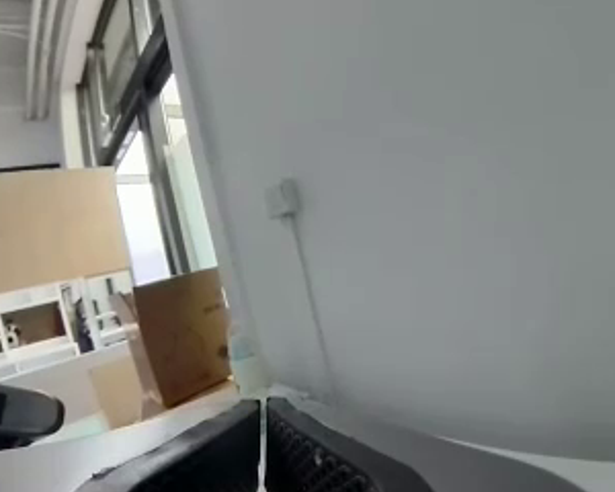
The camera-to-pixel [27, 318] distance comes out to 2442 millimetres.
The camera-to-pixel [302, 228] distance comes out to 764 millimetres.
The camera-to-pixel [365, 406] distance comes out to 704 millimetres.
